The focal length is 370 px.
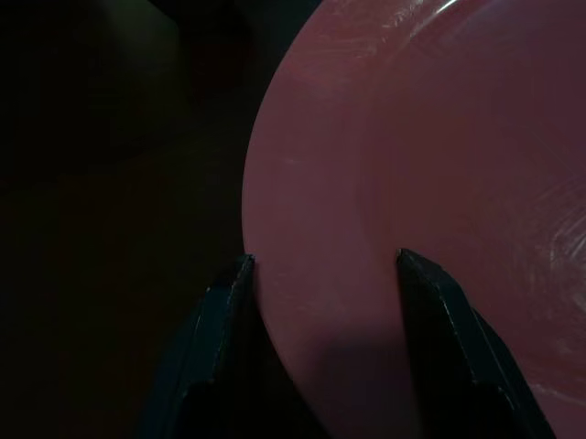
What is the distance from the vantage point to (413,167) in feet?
0.388

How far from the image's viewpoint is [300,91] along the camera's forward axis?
12.8 centimetres

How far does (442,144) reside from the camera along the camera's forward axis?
0.391 feet

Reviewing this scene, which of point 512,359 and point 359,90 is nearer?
point 512,359

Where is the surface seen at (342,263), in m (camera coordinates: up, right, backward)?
(-0.013, 0.013, -0.105)

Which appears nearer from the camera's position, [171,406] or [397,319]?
[171,406]

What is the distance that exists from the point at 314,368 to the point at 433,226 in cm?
5.4

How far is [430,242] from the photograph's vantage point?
0.108 metres

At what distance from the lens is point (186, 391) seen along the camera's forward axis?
66 millimetres

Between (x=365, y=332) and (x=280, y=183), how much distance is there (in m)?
0.050

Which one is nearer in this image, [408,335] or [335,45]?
[408,335]

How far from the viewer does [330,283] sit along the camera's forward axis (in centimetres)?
10.2

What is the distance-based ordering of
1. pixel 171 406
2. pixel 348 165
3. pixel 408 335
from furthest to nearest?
pixel 348 165
pixel 408 335
pixel 171 406

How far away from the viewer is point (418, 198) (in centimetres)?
11.4

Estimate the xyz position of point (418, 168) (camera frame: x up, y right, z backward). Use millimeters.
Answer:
(15, 39, -118)

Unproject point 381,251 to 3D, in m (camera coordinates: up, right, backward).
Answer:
(-0.010, 0.025, -0.109)

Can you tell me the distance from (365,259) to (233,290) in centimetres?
4.1

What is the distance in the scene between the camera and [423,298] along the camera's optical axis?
8.7 centimetres

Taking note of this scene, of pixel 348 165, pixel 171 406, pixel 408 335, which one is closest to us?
pixel 171 406

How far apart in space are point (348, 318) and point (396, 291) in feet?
0.055

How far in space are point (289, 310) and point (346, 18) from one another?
0.351 feet

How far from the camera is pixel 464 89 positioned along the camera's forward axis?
0.124m

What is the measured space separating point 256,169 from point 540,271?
8.5 centimetres
